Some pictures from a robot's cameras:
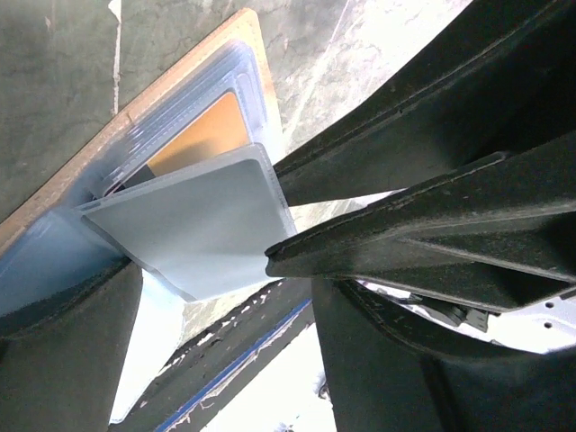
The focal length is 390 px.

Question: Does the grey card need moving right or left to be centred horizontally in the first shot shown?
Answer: Right.

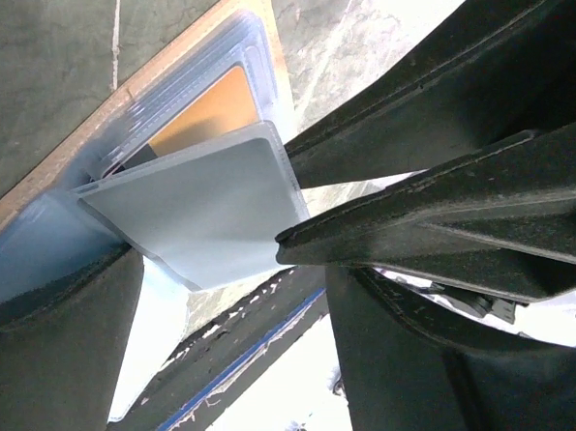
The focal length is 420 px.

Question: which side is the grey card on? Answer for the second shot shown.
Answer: Left.

